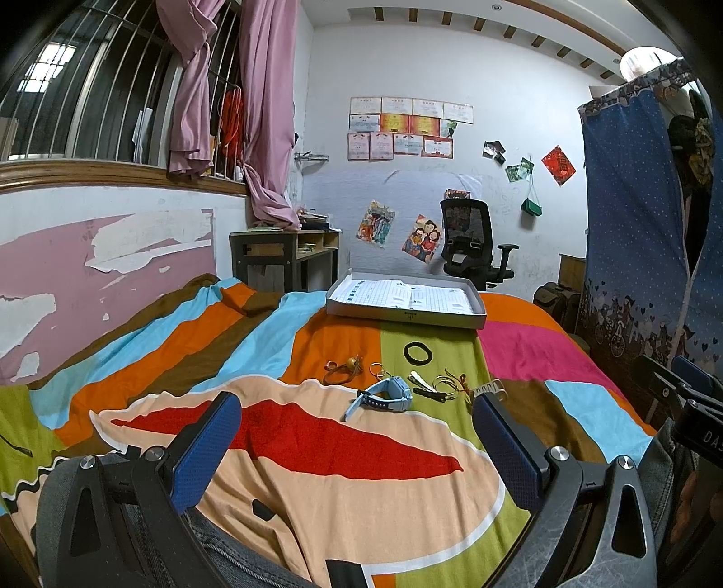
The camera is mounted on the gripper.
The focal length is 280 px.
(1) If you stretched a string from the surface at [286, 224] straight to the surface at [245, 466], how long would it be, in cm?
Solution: about 146.2 cm
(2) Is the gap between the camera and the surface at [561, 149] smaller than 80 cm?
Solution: no
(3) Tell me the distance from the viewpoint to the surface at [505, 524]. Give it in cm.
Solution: about 20.9 cm
